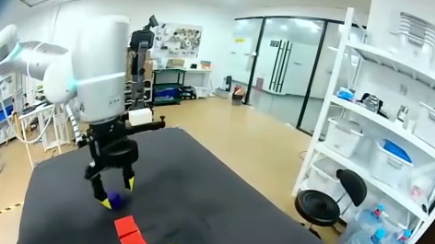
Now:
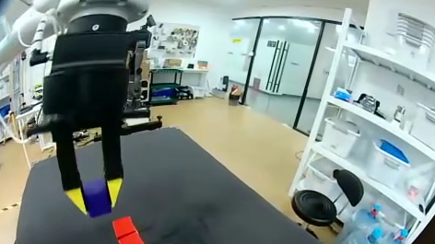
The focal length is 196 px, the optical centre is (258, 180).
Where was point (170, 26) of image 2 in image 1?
[173, 26]
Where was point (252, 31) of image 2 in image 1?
[255, 31]
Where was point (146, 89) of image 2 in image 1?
[149, 89]
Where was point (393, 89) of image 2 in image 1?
[396, 89]
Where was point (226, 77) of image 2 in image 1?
[229, 77]
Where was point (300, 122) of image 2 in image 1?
[304, 122]
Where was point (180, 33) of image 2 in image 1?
[182, 33]
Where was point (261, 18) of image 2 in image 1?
[263, 18]
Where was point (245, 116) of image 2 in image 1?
[248, 116]
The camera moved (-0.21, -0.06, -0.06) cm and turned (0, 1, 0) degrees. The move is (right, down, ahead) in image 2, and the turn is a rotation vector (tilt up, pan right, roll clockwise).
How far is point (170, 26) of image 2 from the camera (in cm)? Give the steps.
Same point in image 1: (173, 26)
Lens distortion: too large to triangulate
Depth ≈ 287.6 cm
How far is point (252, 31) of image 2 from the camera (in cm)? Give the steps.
Same point in image 1: (255, 31)
Lens distortion: too large to triangulate
Depth ≈ 338.2 cm
